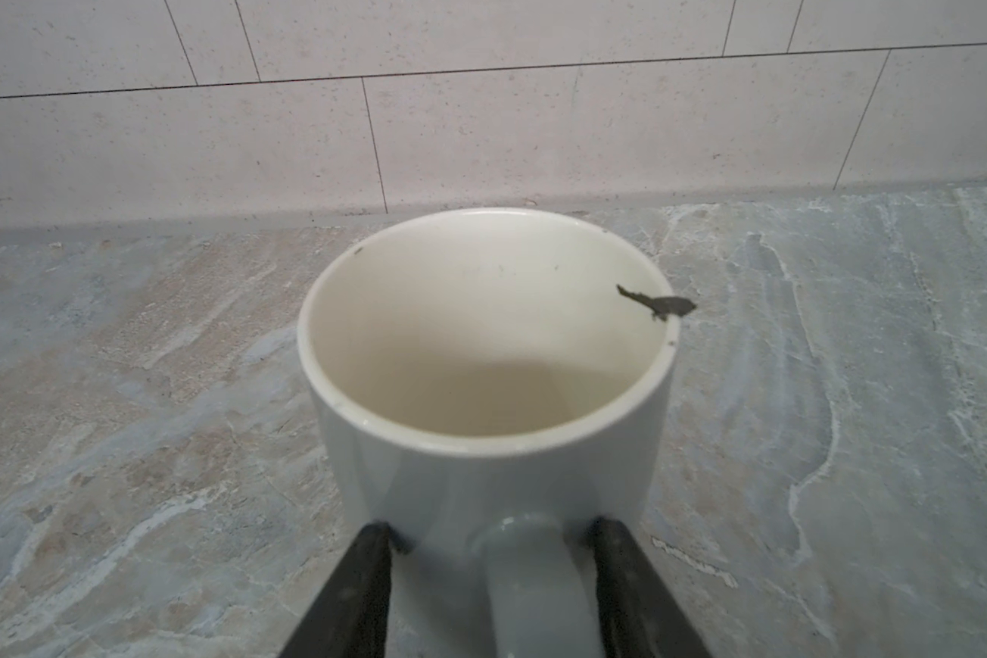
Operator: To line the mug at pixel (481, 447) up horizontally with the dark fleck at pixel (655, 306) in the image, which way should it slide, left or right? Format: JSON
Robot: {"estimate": "right"}
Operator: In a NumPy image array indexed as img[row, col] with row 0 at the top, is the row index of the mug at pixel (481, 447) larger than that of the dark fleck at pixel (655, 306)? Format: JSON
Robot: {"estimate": "yes"}
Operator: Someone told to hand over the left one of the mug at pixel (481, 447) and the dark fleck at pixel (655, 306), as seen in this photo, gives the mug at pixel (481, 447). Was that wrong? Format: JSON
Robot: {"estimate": "no"}
